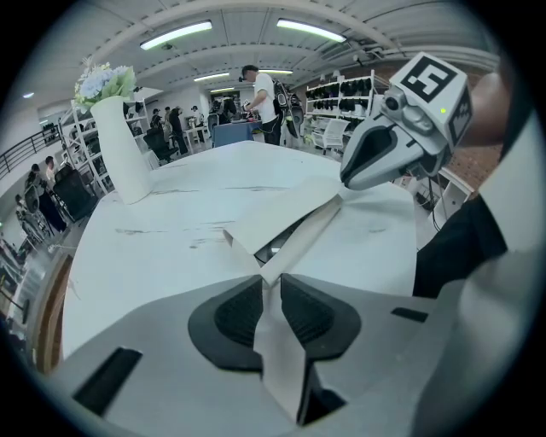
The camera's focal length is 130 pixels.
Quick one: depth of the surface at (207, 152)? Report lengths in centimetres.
48.2 cm
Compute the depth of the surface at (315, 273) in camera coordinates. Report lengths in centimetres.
11.1 cm
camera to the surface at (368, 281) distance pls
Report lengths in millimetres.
99 mm
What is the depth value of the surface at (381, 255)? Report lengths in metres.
0.117 m
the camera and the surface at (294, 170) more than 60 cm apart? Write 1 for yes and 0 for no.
0
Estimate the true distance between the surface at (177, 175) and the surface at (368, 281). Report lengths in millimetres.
461 mm
